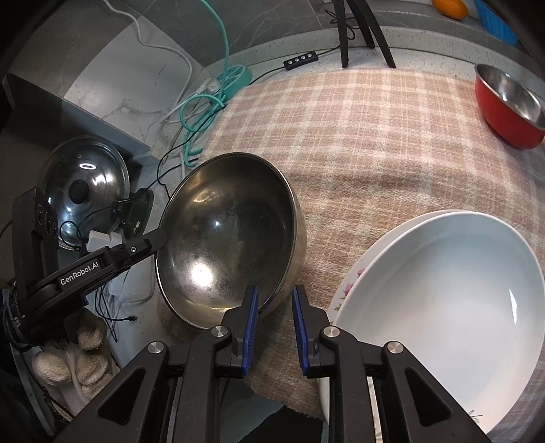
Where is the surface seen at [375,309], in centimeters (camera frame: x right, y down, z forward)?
(7.1, 5.0, 12.9)

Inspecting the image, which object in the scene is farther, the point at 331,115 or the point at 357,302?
the point at 331,115

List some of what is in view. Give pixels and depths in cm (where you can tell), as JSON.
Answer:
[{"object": "flowered plate", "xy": [354, 276]}, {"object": "deep white dish", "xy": [442, 306], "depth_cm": 11.7}, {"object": "red bowl", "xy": [507, 112]}, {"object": "pot lid", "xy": [85, 184]}, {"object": "steel bowl", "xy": [224, 238], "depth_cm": 18.6}]

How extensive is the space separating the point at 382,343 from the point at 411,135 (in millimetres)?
193

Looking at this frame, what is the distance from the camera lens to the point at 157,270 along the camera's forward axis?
0.565 ft

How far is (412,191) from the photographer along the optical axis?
153mm

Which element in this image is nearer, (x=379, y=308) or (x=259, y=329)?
(x=379, y=308)

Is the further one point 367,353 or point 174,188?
point 174,188

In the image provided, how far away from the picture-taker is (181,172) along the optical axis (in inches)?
14.80

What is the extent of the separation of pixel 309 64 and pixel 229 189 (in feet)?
1.08

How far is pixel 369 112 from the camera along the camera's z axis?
0.19m

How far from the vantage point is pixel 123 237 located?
42.8cm

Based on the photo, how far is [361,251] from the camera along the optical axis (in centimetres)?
16.7

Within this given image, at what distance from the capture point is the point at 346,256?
0.17m

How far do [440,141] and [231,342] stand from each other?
23.7cm

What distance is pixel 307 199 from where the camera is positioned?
20.2 cm

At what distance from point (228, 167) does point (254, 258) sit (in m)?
0.08

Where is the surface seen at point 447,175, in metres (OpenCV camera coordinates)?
(0.154, -0.055, 0.134)
